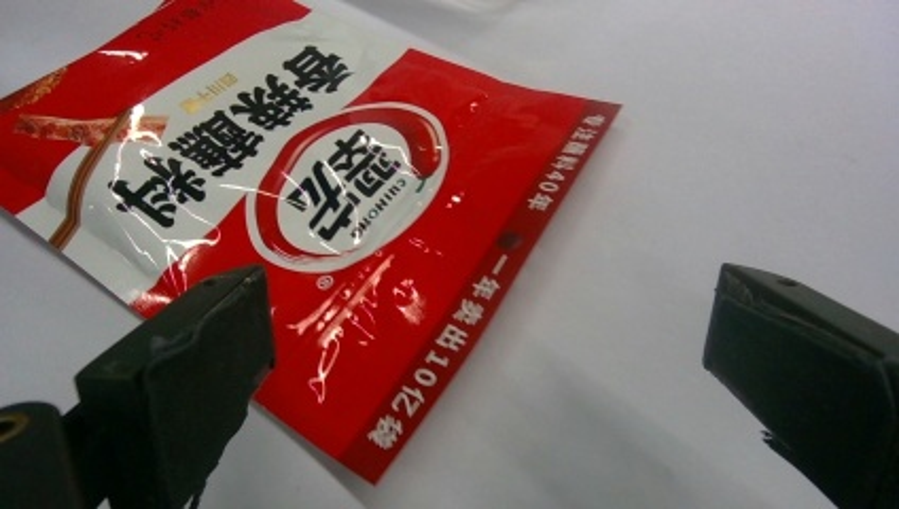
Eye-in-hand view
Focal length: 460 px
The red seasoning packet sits 17 centimeters from the camera.
